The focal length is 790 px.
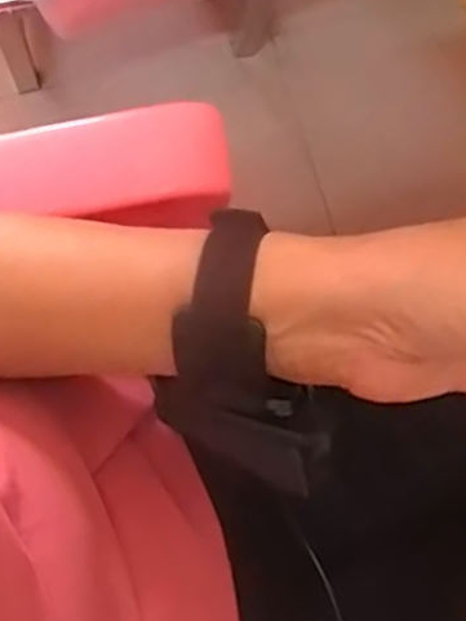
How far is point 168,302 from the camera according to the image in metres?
0.297

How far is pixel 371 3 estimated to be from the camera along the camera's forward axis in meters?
0.937

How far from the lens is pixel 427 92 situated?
909 mm

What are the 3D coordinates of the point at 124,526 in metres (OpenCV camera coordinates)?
(-0.047, 0.087, 0.351)

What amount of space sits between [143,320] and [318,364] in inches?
2.53

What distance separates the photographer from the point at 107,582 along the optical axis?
0.331 metres

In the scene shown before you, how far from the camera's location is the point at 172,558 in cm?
36.1

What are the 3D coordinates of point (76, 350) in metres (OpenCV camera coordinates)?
(-0.062, 0.015, 0.315)

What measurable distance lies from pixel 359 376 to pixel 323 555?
0.214m

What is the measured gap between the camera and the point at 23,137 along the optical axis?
1.224ft

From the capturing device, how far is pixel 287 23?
936 mm

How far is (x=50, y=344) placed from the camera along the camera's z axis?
310 mm

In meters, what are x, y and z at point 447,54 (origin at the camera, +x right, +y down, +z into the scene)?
(0.246, -0.295, 0.910)

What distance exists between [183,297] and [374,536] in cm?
23.2

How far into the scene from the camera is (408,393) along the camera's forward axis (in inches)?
11.76

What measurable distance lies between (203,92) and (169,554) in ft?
2.111
